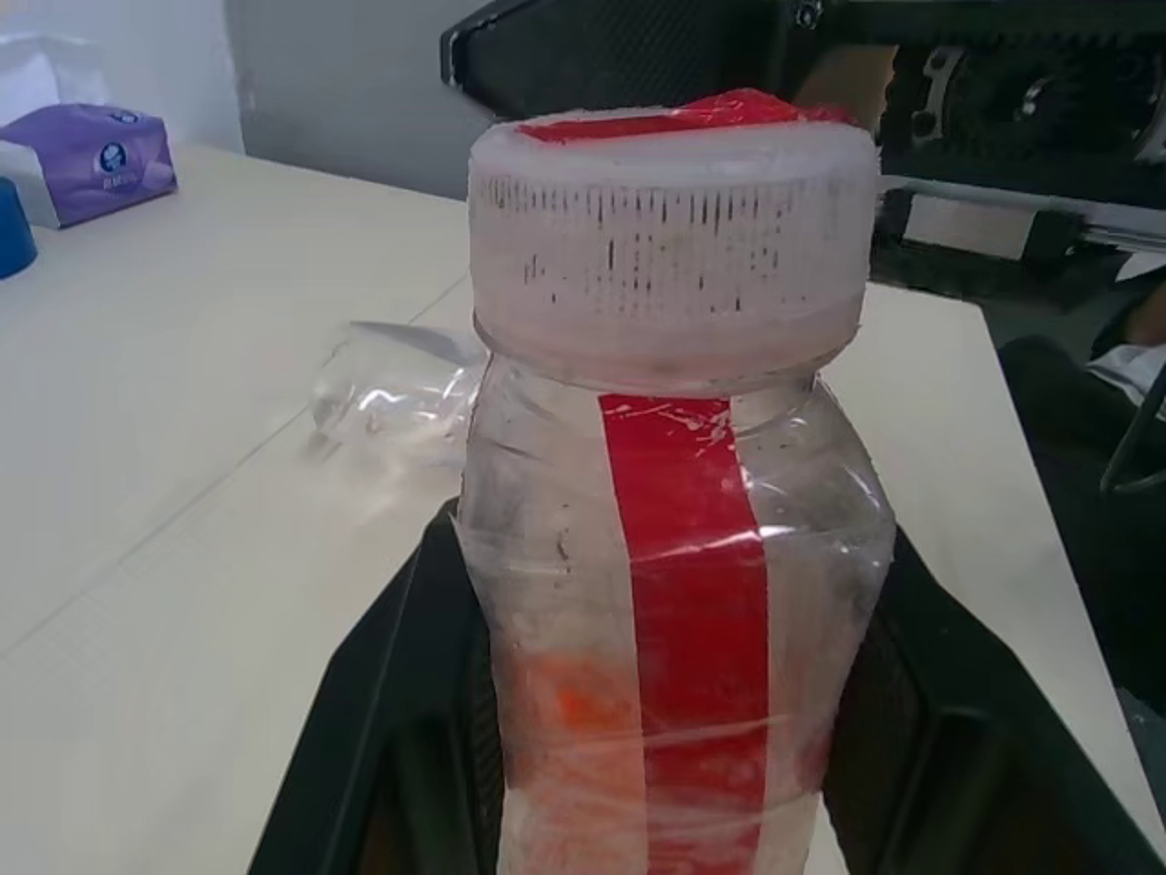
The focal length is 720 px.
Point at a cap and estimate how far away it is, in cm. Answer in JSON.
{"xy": [689, 256], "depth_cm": 5.6}
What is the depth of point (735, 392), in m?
0.061
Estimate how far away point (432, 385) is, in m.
0.305
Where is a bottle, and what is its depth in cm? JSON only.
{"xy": [678, 524], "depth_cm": 5.9}
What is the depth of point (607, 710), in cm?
6.5
